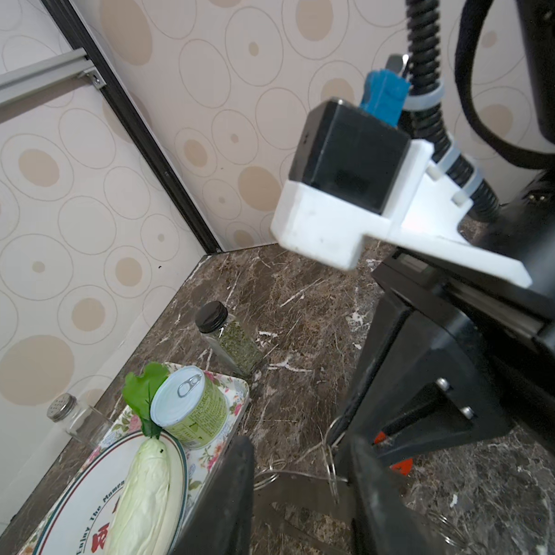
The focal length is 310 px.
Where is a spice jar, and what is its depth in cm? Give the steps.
Pixel: (226, 334)
Opposite edges: (201, 307), (257, 367)
Size in pixels = sqrt((257 - 201)**2 + (367 - 307)**2) = 82 px
Physical size ~ 11.7 cm
Depth = focal length * physical size / size in pixels = 310 * 11.7 / 82 = 44.2 cm
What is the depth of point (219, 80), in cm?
56.9
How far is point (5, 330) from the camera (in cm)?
47.6
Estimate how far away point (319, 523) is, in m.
0.285
